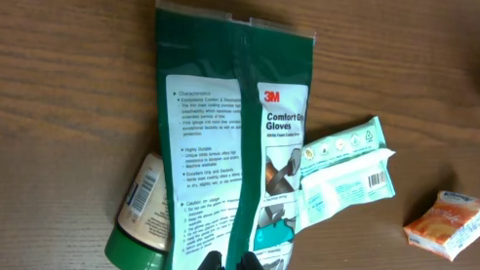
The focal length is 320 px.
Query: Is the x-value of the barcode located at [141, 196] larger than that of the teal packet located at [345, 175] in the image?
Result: No.
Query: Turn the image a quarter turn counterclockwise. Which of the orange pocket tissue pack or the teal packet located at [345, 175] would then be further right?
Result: The orange pocket tissue pack.
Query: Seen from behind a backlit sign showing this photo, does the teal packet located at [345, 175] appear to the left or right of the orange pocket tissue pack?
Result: Right.
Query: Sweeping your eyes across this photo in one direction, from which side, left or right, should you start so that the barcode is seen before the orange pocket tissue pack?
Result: Left.
